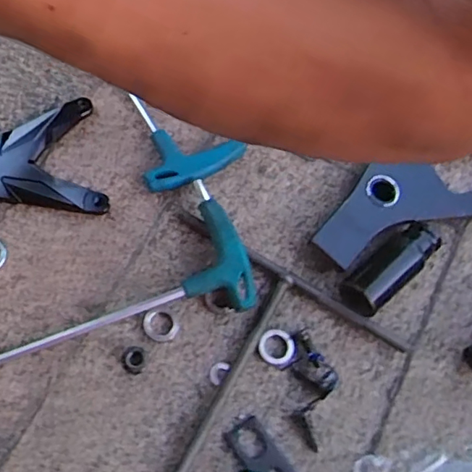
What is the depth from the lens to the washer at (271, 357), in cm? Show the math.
Opposite edges: (256, 348), (296, 348)
Real size across the line of sight ~ 2.7 cm
Size in the image = 296 - 256 = 40 px
Focal length ~ 540 px
Depth = focal length * real size / size in the image = 540 * 2.7 / 40 = 36.5 cm
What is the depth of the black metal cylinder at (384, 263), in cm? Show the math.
Opposite edges: (349, 307), (430, 229)
Real size across the line of sight ~ 8.0 cm
Size in the image = sqrt((430 - 349)**2 + (307 - 229)**2) = 112 px
Depth = focal length * real size / size in the image = 540 * 8.0 / 112 = 38.6 cm
